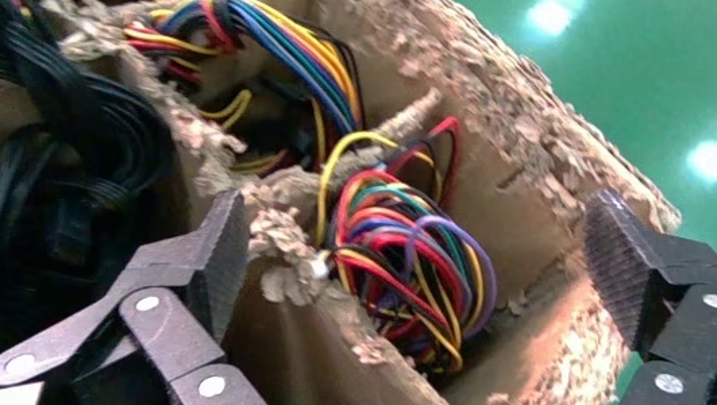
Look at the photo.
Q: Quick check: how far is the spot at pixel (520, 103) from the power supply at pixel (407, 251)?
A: roughly 2.9 in
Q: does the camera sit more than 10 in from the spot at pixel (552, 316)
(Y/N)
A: N
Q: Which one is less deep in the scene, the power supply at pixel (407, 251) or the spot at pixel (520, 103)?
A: the power supply at pixel (407, 251)
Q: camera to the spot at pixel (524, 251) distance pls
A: roughly 9.0 in
